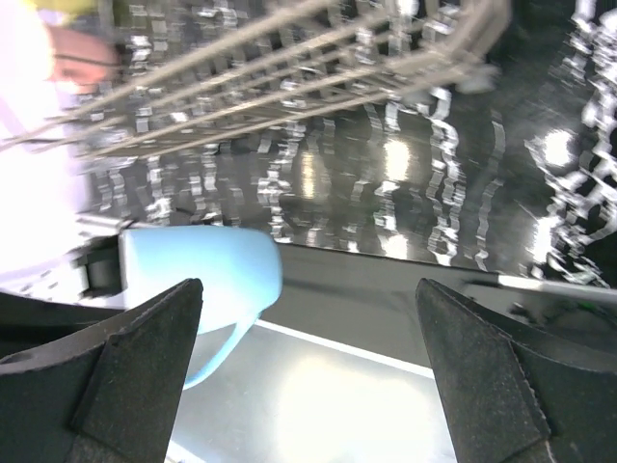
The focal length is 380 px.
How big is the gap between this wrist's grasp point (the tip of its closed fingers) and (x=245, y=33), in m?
0.127

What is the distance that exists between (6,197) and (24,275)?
1.096ft

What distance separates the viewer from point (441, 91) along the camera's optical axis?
14.10 inches

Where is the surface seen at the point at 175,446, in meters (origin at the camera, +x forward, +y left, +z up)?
(0.782, 0.285, -0.440)

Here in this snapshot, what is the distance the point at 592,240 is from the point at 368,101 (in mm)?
244

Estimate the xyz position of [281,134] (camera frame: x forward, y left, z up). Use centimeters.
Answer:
(47.3, 3.8, 12.7)

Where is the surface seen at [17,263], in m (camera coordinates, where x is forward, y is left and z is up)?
(0.755, 0.596, -0.057)

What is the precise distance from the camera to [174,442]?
0.782 metres

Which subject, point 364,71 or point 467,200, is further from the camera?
point 467,200

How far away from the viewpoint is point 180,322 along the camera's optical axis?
0.125 m

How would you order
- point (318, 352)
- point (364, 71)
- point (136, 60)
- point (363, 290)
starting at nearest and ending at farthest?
point (364, 71)
point (363, 290)
point (318, 352)
point (136, 60)

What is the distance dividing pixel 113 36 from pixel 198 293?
0.670 metres

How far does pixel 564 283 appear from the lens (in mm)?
331

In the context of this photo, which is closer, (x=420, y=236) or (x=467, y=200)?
(x=467, y=200)

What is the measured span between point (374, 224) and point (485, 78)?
0.180m

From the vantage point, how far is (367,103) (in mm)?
401

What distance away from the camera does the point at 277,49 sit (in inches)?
17.77

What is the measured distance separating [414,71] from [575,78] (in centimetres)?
16.0

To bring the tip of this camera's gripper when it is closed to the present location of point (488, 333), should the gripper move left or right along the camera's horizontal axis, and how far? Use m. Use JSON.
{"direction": "right", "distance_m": 0.043}

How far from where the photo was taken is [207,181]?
1.865ft

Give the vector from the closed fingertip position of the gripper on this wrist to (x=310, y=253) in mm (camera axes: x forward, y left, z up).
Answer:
(334, 0, -3)

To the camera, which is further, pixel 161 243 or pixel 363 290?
pixel 363 290

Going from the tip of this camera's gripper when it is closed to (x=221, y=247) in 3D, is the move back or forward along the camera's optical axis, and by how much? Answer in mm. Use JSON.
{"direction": "forward", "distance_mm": 114}

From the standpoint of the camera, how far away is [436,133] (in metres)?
0.368

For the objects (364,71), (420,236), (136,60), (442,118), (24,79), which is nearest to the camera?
(364,71)

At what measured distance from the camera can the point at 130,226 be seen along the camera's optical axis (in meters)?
0.714

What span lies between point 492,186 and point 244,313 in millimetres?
251
